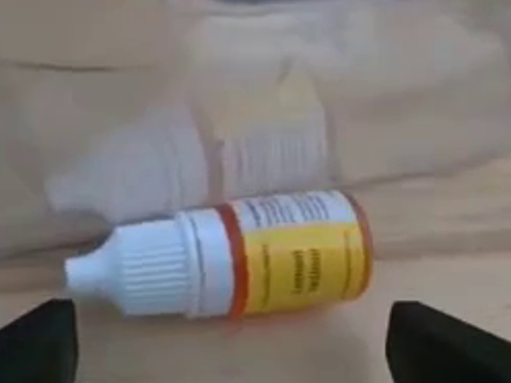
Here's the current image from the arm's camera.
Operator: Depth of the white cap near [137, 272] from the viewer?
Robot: ~4.0 inches.
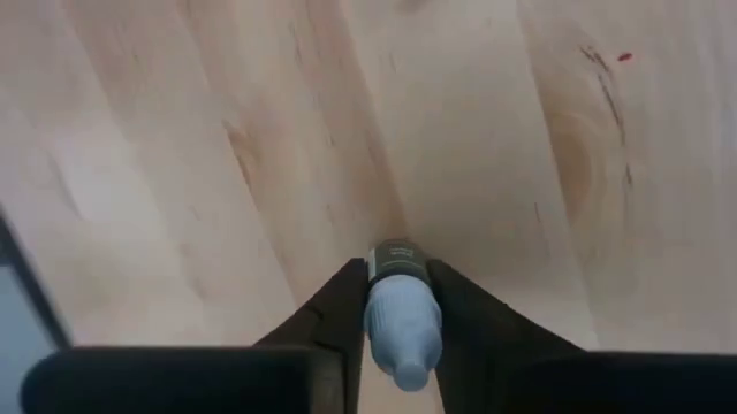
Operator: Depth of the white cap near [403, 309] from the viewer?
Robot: ~3.1 inches.
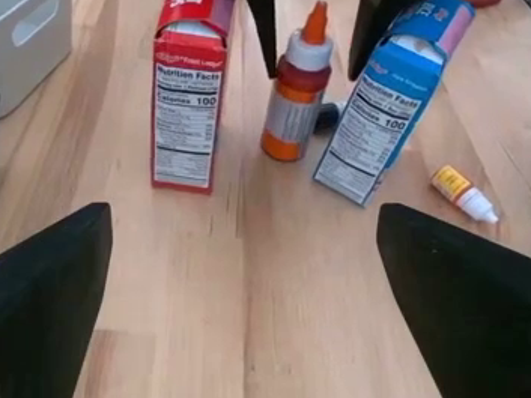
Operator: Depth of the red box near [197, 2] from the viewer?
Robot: ~10.2 inches.
